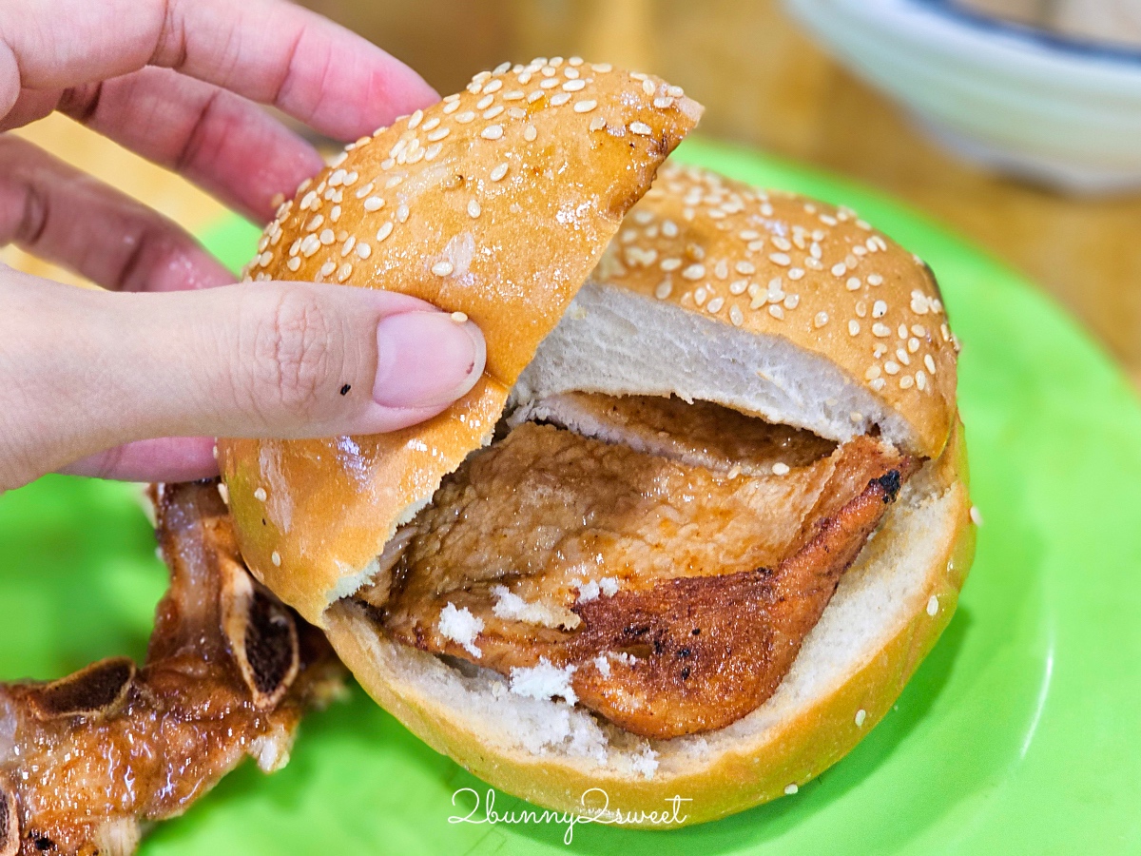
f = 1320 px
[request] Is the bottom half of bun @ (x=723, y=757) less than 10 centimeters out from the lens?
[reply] no
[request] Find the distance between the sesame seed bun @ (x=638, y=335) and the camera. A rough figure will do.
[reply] 20 centimeters
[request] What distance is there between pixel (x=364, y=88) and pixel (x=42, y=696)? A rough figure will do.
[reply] 11 centimeters
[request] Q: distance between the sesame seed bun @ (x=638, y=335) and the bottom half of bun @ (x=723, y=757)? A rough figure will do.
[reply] 6 centimeters
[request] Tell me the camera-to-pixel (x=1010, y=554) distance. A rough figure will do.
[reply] 22 centimeters
